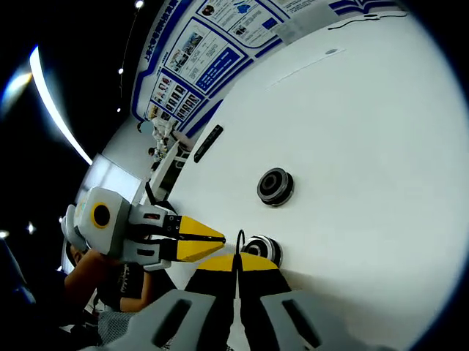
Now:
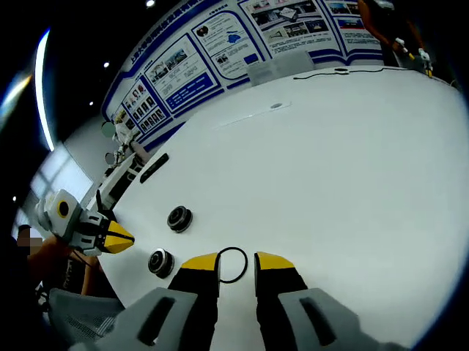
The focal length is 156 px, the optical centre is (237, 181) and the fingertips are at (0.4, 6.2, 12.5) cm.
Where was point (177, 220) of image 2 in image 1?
[276, 189]
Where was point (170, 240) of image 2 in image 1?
[266, 220]
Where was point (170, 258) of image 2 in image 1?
[277, 248]
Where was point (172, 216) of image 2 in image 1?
[266, 184]
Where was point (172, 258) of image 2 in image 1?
[279, 247]
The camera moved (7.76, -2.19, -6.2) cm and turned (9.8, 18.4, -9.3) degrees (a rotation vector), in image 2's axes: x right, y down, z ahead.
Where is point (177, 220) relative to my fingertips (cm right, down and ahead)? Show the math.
Same point in image 1: (276, 189)
Lens distortion: too large to triangulate
Estimated depth ≈ 22.2 cm
Right of the camera ≈ -9.2 cm
Down from the camera ≈ 6.1 cm
From the fingertips = (right, down, depth) - fingertips = (-9.2, 6.1, 22.2) - (0.4, 6.2, 12.5) = (-9.6, -0.1, 9.7) cm
Would closing now pinch that exact spot? no
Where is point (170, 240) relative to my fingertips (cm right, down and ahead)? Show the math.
Same point in image 1: (266, 220)
Lens distortion: too large to triangulate
Estimated depth ≈ 22.6 cm
Right of the camera ≈ -11.1 cm
Down from the camera ≈ 9.8 cm
From the fingertips = (right, down, depth) - fingertips = (-11.1, 9.8, 22.6) - (0.4, 6.2, 12.5) = (-11.5, 3.6, 10.1) cm
Would closing now pinch that exact spot? no
